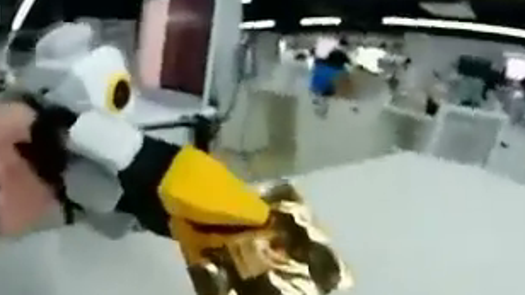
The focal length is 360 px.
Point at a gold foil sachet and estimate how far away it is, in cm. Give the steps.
Pixel: (251, 277)
Endpoints: (195, 287), (323, 230)
Size in the image = √((323 − 195)² + (287 − 230)²) = 140 px
Real size ≈ 6.2 cm
Distance = focal length × real size ÷ size in the image = 360 × 6.2 ÷ 140 = 15.9 cm
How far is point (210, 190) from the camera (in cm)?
15.8
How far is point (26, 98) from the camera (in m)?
0.197
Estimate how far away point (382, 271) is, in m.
0.377
